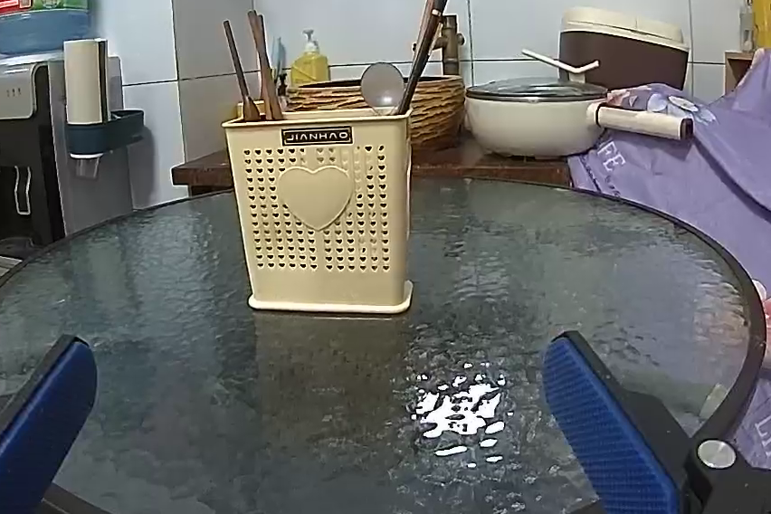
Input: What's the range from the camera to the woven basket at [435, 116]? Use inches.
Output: about 42.2 inches
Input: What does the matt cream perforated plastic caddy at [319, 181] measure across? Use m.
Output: about 0.132 metres
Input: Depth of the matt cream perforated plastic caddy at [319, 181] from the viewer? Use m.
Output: about 0.418 metres
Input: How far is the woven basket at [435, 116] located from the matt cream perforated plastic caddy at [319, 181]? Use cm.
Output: about 70.3 centimetres
